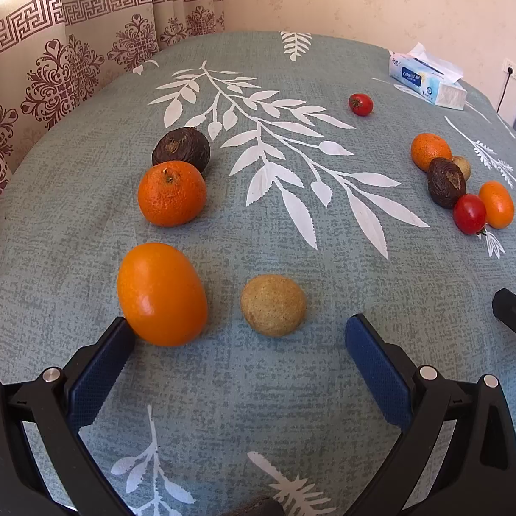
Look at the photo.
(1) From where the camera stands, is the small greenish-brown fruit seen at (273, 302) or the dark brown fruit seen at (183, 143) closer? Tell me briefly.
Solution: The small greenish-brown fruit, by the look of it.
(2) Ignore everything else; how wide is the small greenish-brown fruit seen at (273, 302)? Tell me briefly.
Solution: Approximately 0.026 m.
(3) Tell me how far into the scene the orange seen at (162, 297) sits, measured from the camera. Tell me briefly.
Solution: Estimated at 0.089 m.
